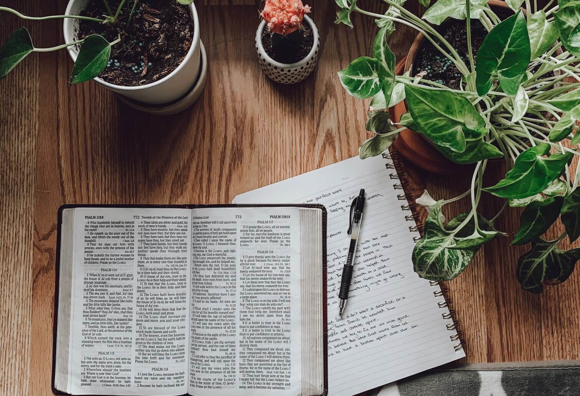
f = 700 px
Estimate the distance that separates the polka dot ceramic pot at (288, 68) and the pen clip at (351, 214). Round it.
18 cm.
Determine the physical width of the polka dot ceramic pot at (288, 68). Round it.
8 cm.
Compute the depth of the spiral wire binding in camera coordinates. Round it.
81 cm.
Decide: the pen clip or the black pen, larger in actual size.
The black pen.
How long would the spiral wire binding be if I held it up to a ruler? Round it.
24 cm.
